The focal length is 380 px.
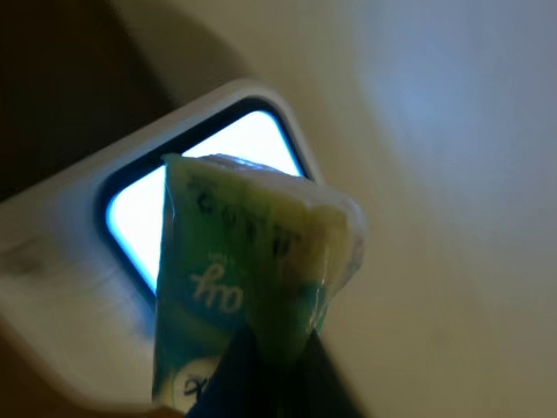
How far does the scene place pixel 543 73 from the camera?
0.148 meters

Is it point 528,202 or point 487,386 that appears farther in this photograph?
point 487,386

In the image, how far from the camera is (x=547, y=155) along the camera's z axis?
0.165m

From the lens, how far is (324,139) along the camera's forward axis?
20.7cm

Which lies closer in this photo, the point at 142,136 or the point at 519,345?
the point at 142,136

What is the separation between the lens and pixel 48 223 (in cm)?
12.1

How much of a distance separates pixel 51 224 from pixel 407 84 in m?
0.156

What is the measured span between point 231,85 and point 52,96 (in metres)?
0.089

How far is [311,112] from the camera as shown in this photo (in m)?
0.201

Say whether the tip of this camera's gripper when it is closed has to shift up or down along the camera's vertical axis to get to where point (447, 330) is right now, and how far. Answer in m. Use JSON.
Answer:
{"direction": "down", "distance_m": 0.048}

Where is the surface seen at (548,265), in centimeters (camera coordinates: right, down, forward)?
(14.1, 2.9, 19.6)

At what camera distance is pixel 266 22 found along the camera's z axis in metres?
0.185

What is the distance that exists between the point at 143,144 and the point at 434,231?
0.164 metres

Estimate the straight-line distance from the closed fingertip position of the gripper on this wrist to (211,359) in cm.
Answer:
2.1

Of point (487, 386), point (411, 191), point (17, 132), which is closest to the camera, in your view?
point (17, 132)

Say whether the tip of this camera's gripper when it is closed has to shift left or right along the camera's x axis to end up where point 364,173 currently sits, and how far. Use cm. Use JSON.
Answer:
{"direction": "right", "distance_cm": 5.0}

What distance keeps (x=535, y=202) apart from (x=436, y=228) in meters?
0.049

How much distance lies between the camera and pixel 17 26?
165 mm

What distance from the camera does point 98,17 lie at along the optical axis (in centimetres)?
18.9

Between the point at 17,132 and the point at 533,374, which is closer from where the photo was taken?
the point at 17,132

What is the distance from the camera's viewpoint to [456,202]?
198mm

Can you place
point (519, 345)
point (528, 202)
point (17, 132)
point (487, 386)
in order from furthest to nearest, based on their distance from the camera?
point (487, 386) → point (519, 345) → point (528, 202) → point (17, 132)

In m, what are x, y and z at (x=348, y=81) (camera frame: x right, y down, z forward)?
(0.034, -0.062, 0.184)

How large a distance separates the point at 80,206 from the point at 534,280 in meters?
0.224

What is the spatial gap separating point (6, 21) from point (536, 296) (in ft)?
0.980

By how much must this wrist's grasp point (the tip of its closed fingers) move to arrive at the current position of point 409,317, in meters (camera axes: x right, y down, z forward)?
(0.091, 0.040, 0.164)

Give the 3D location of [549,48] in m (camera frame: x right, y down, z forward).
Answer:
(0.102, -0.061, 0.142)
